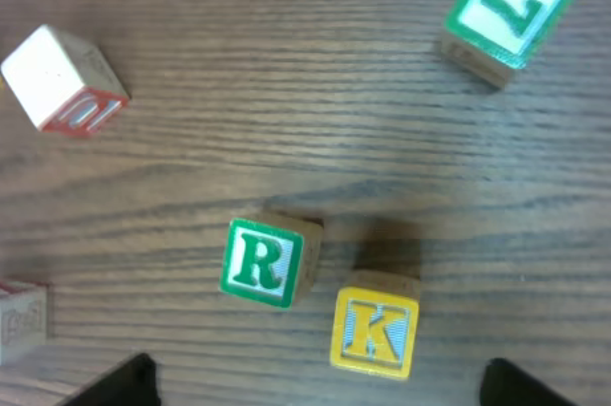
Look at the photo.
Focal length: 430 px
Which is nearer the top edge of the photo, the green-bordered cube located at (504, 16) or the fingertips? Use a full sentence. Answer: The green-bordered cube located at (504, 16) is closer to the top edge than the fingertips.
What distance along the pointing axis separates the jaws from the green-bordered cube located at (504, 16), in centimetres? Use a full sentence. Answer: For the fingertips to be even with the green-bordered cube located at (504, 16), the arm must advance 7.7 centimetres.
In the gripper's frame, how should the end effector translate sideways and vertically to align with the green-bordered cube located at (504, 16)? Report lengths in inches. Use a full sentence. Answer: The alignment correction needed for the green-bordered cube located at (504, 16) in the gripper's frame is 2.1 inches to the right and 2.9 inches up.
